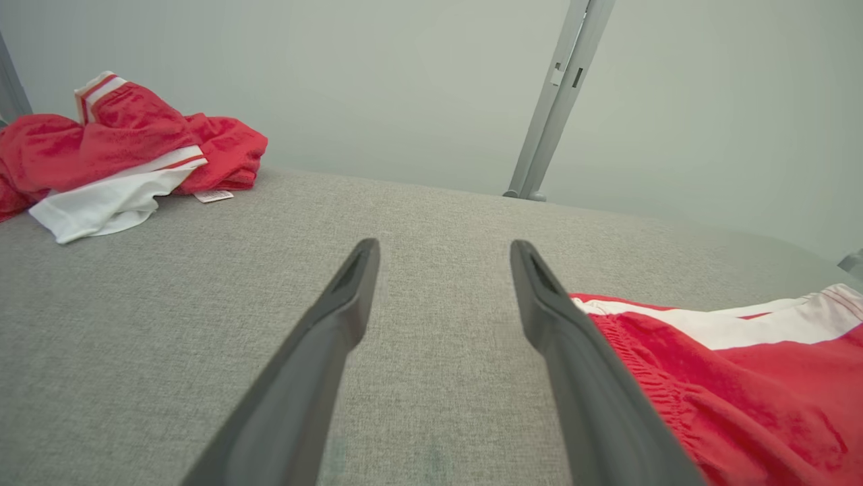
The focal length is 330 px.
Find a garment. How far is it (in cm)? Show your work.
Position in the image: (76, 164)
Edges: (99, 76), (145, 218)
Apparent size = √((145 − 99)² + (218 − 76)²) = 149 px
True size ≈ 11.3 cm
Distance = focal length × true size / apparent size = 330 × 11.3 / 149 = 25.0 cm
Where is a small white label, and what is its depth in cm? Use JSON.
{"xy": [207, 196], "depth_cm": 30.4}
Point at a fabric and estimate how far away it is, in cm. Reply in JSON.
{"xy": [151, 312], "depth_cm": 19.6}
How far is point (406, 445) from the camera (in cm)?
16.2
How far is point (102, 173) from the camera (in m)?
0.24
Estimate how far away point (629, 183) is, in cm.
73.8
